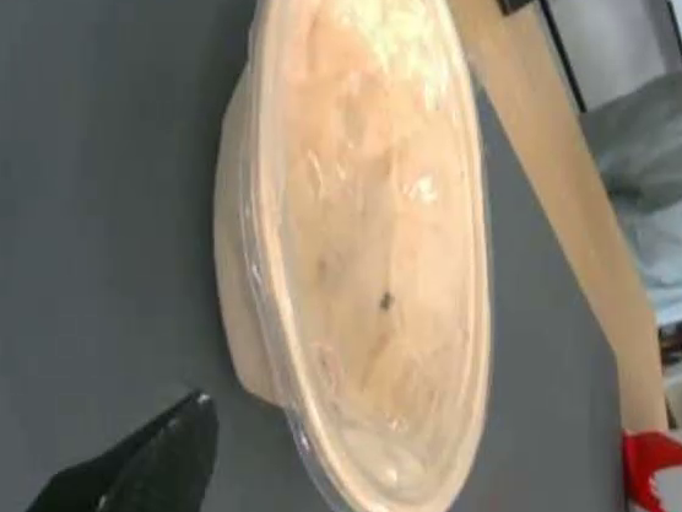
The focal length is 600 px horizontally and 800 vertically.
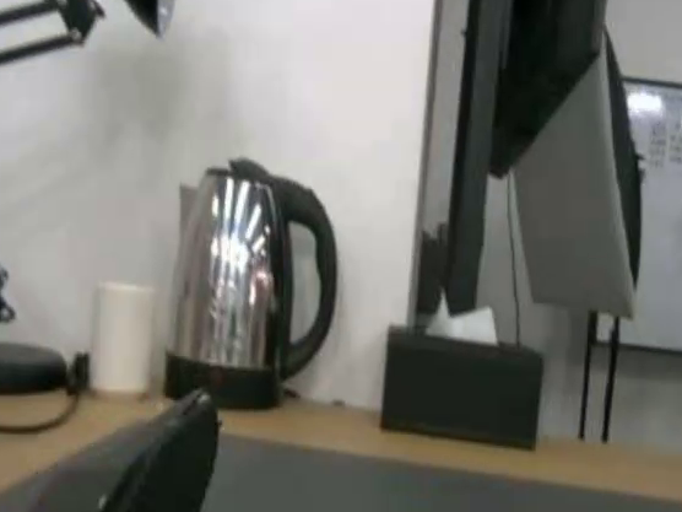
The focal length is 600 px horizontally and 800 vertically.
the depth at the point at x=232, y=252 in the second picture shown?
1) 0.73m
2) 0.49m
1) 0.73m
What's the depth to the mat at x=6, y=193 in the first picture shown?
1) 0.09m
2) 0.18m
2) 0.18m
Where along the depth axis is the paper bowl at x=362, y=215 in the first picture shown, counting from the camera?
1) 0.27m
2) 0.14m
1) 0.27m
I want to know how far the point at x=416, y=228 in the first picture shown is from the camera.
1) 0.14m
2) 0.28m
2) 0.28m
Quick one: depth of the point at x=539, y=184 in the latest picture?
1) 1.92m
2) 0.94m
1) 1.92m
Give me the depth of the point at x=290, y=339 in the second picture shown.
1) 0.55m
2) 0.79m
2) 0.79m
